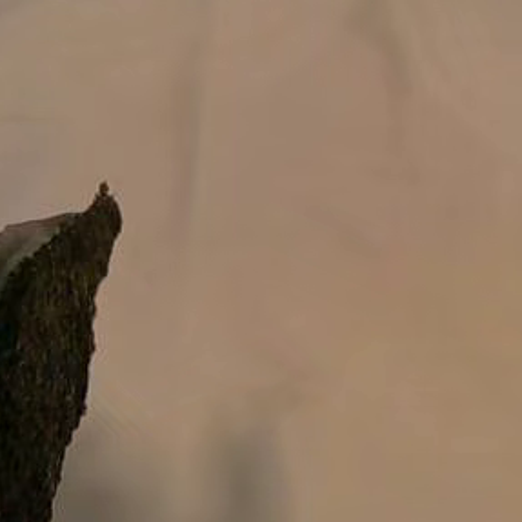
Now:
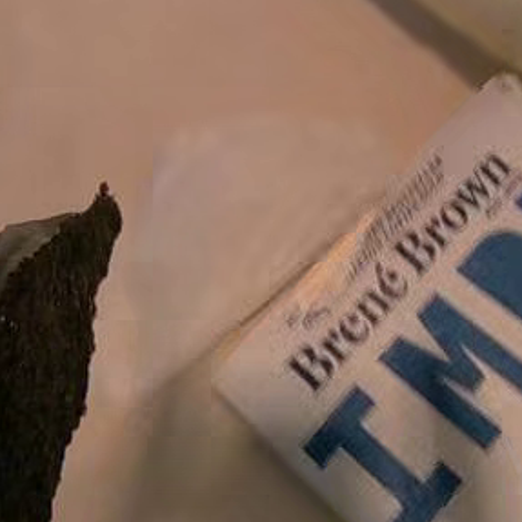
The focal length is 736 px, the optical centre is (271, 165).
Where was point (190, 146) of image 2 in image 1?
out of view
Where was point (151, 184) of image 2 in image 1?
out of view
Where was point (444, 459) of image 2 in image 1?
out of view
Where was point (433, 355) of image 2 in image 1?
out of view
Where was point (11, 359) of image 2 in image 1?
on the gripper
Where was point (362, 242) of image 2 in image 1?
out of view
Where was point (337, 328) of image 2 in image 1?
out of view
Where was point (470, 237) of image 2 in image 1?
out of view
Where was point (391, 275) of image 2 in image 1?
out of view
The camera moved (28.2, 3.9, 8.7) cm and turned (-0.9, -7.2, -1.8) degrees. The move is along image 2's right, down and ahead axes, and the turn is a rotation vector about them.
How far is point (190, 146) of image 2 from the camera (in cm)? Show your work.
Same point in image 1: out of view, so can't triangulate
Depth ≈ 28.9 cm
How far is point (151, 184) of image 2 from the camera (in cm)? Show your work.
Same point in image 1: out of view, so can't triangulate
Depth ≈ 28.1 cm
